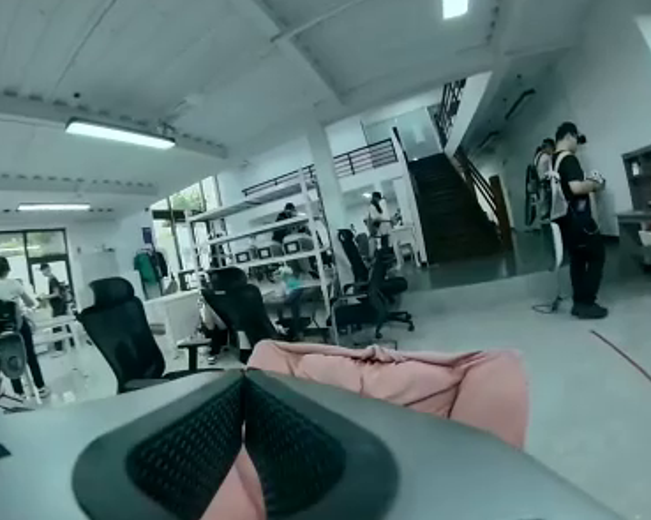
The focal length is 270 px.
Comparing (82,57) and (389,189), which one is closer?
(82,57)

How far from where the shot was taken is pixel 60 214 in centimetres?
326.8

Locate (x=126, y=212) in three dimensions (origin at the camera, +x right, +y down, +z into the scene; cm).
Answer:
(-367.0, -86.0, 397.2)

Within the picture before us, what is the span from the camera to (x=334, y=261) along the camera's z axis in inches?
133.07

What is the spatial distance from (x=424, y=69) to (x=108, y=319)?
3.88 m

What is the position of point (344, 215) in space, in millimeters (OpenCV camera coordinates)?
(248, -540, 3341)

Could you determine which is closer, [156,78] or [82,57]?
[82,57]

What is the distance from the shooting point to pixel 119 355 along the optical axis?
3.739 ft

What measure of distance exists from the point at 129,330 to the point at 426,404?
1.56m

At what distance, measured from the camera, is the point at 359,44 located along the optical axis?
2211mm

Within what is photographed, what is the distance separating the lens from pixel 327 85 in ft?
8.31

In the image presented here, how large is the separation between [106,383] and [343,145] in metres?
5.38

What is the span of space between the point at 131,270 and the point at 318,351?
5.00m

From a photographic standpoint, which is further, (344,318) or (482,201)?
(482,201)

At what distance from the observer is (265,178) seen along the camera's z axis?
4.21 meters

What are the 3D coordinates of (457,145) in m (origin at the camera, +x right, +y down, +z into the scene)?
(2.886, -2.310, 5.361)

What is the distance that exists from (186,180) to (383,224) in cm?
361.0

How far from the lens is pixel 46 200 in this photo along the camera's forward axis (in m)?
2.57

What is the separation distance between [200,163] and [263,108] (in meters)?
1.51

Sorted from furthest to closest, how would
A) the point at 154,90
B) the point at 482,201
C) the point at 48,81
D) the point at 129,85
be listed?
the point at 482,201 → the point at 154,90 → the point at 129,85 → the point at 48,81

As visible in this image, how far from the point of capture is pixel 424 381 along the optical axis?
1.684ft

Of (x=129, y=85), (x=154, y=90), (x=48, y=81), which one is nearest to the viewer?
(x=48, y=81)

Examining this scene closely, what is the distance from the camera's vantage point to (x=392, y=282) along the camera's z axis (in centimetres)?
291.3
